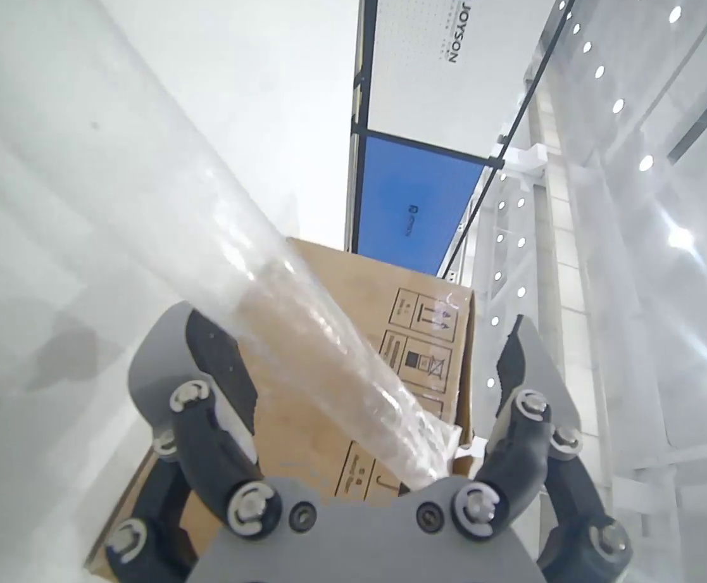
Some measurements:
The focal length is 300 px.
ok so the point at (483,261) and the point at (438,166), which one is further away from the camera in this shot -> point at (483,261)
I'd like to know which is nearer the camera: the point at (422,503) or the point at (659,286). -> point at (422,503)
Tell me how far into the scene the point at (518,202) sits, measured from the camera. I need it in m. Round it. Leave out the unit. -> 7.2
Tell me the distance from the camera to the point at (661,35). I need it in m. Round it. Leave out the unit. -> 4.6
